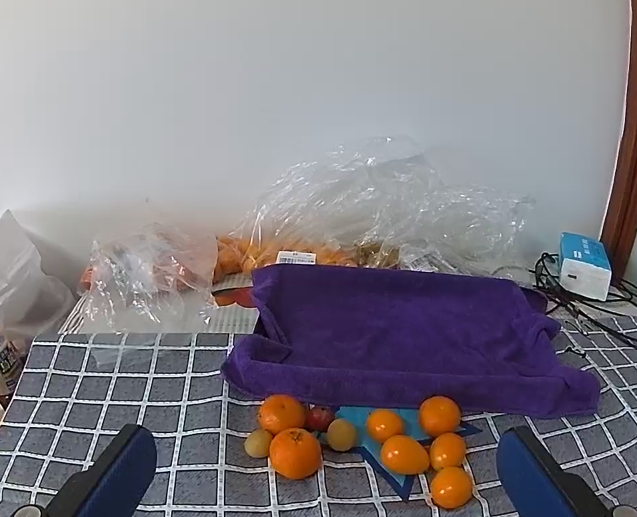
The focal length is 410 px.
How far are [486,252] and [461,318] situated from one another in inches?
6.63

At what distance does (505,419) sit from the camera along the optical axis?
0.347 metres

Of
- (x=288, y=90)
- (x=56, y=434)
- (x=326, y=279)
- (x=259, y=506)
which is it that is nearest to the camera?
(x=259, y=506)

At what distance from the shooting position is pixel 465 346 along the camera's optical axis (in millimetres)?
440

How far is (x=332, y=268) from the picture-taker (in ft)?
1.767

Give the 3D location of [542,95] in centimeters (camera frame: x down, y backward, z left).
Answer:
(-29.2, -59.1, -37.6)

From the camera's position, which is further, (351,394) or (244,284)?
(244,284)

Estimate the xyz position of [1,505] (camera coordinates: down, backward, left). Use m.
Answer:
(0.196, -0.222, 0.275)

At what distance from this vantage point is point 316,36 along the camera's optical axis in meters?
0.548

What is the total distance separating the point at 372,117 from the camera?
0.601 m

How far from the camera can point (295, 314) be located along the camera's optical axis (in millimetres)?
491

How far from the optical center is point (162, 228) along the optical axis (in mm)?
541

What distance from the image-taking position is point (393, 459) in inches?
11.55

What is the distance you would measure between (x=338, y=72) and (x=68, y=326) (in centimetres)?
52.1

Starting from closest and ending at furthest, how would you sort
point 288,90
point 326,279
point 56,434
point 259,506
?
point 259,506, point 56,434, point 326,279, point 288,90

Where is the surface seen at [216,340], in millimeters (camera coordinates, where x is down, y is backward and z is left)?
(90, -444, 114)

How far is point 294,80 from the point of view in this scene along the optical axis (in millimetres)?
572

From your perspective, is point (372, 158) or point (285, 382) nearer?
point (285, 382)

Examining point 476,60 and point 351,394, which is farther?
point 476,60

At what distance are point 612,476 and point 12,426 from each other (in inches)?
23.35

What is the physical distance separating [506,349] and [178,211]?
0.519 meters

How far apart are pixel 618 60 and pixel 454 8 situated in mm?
348

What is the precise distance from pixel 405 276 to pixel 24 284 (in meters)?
0.565
